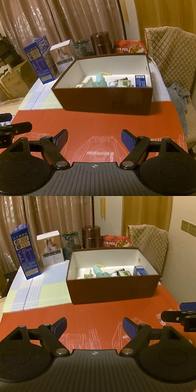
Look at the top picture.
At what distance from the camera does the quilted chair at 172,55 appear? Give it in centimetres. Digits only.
58.5
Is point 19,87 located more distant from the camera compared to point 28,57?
Yes
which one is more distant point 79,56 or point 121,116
point 79,56
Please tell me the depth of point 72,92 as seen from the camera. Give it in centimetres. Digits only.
36.3
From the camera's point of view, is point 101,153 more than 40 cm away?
No
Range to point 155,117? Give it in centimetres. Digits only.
33.5
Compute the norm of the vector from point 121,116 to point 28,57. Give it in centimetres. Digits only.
58.8
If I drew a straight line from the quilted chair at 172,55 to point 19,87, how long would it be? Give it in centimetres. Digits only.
156.2
